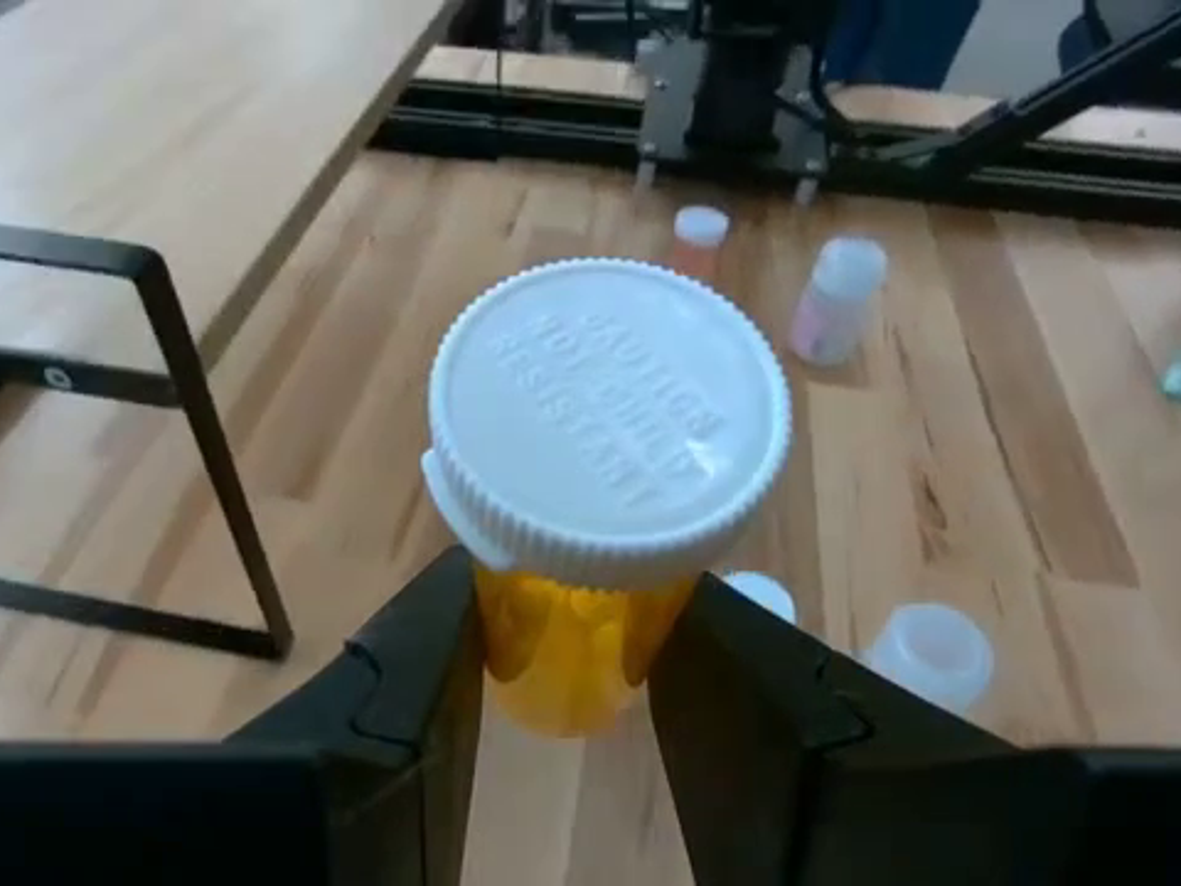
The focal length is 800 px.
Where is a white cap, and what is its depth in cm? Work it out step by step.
Location: (608, 404)
Edges: (428, 401), (787, 445)
Size in the image = √((787 - 428)² + (445 - 401)²) = 362 px
True size ≈ 2.8 cm
Distance = focal length × true size / size in the image = 800 × 2.8 / 362 = 6.2 cm
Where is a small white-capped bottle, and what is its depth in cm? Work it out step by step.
Location: (850, 269)
Edges: (812, 363), (862, 240)
Size in the image = √((862 - 812)² + (363 - 240)²) = 133 px
True size ≈ 6.5 cm
Distance = focal length × true size / size in the image = 800 × 6.5 / 133 = 39.1 cm
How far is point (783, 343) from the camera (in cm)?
43.3
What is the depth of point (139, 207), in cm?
24.9
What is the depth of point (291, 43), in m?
0.34
